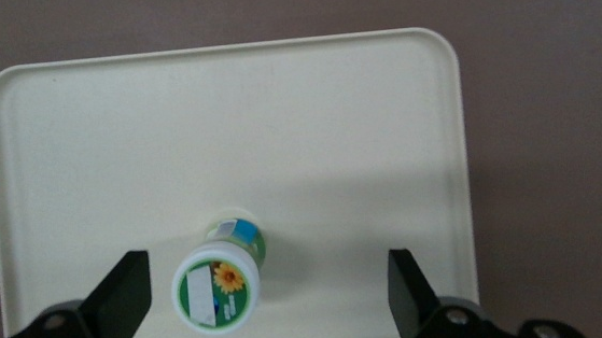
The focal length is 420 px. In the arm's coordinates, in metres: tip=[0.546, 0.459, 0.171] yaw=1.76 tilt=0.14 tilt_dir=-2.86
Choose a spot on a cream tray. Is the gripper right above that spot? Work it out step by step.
Cream tray: pixel (270, 131)
Spot straight below the gripper: (289, 178)
Gap right in the image ~ -0.014 m
Gap up in the image ~ 0.038 m
Image right, in the arm's axes = (cos(yaw), sin(yaw)) = (cos(1.76), sin(1.76)) = (-0.188, 0.982)
Image up, in the arm's axes = (-sin(yaw), cos(yaw)) = (-0.982, -0.188)
Move = gap right * image right + gap up * image up = -0.014 * (-0.188, 0.982) + 0.038 * (-0.982, -0.188) = (-0.035, -0.021) m
New position = tip + move = (0.546, 0.459) + (-0.035, -0.021) = (0.511, 0.438) m
Length of the move = sqrt((-0.035)**2 + (-0.021)**2) = 0.041 m
Lined up (within 0.02 m)? 0.041 >= 0.02, so no
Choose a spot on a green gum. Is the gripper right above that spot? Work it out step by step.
Green gum: pixel (219, 289)
Spot straight below the gripper: (289, 178)
Gap right in the image ~ -0.042 m
Gap up in the image ~ -0.057 m
Image right, in the arm's axes = (cos(yaw), sin(yaw)) = (cos(1.76), sin(1.76)) = (-0.188, 0.982)
Image up, in the arm's axes = (-sin(yaw), cos(yaw)) = (-0.982, -0.188)
Move = gap right * image right + gap up * image up = -0.042 * (-0.188, 0.982) + (-0.057) * (-0.982, -0.188) = (0.064, -0.031) m
New position = tip + move = (0.546, 0.459) + (0.064, -0.031) = (0.610, 0.428) m
Length of the move = sqrt(0.064**2 + (-0.031)**2) = 0.071 m
Lined up (within 0.02 m)? 0.071 >= 0.02, so no
